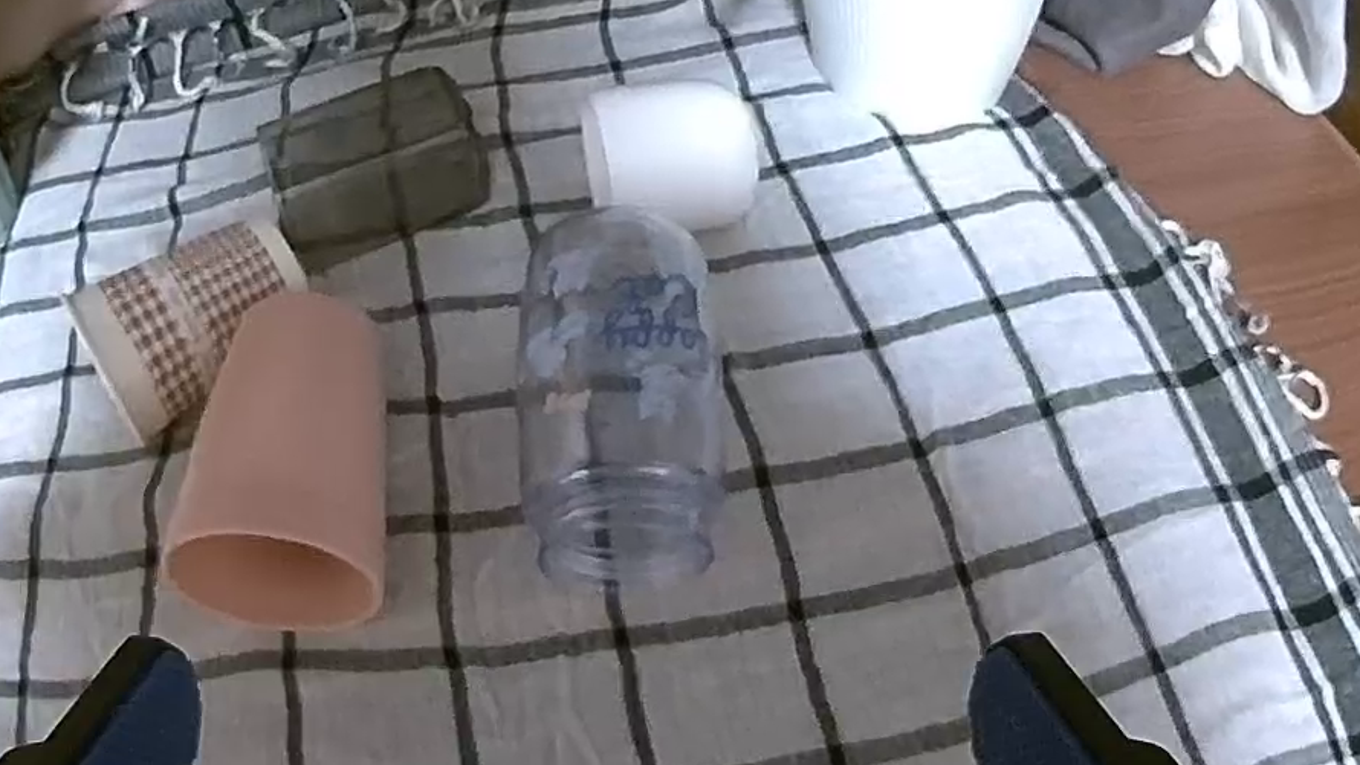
left or right: which way must the pink cup at (275,526) shift to be centred horizontally in the frame?
a. left
b. right
b
Going by the photo, to move the houndstooth paper cup at (156,326) to where the small white cup at (665,147) is, would you go right or left?
a. left
b. right
b
Determine whether the pink cup at (275,526) is down or up from the small white cup at (665,147) in the image.
a. up
b. down
b
vertically in the picture, does the houndstooth paper cup at (156,326) go down or up to reach the small white cup at (665,147)?
a. up
b. down
a
